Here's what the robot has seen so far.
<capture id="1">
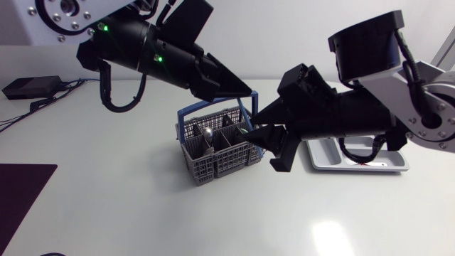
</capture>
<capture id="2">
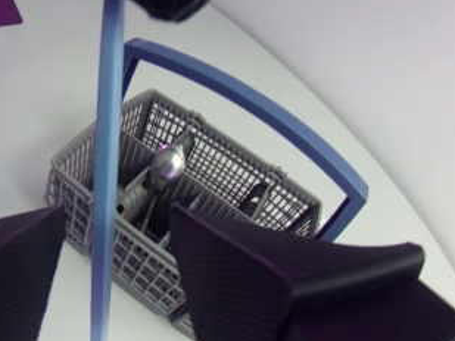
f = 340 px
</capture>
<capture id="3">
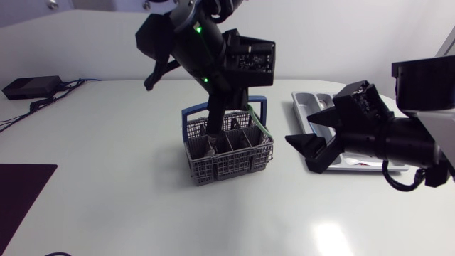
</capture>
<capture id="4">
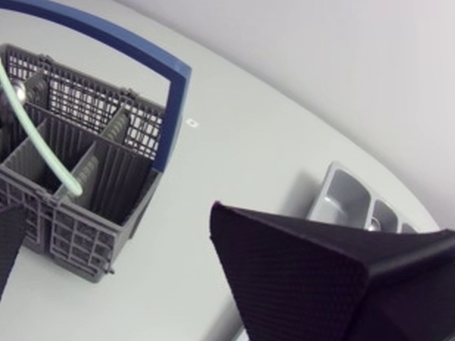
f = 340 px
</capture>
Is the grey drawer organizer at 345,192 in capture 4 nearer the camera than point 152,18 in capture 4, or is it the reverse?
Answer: The grey drawer organizer at 345,192 in capture 4.
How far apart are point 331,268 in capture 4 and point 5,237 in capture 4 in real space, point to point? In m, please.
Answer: 0.08 m.
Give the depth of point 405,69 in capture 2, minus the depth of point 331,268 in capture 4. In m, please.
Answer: 0.52 m.
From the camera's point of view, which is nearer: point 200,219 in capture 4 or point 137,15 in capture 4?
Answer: Point 200,219 in capture 4.
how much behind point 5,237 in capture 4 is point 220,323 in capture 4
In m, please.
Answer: 0.25 m.
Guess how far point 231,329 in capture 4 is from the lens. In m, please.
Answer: 0.33 m.
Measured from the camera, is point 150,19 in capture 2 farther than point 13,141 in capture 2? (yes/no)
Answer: Yes.
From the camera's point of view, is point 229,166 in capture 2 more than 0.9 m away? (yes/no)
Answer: No.
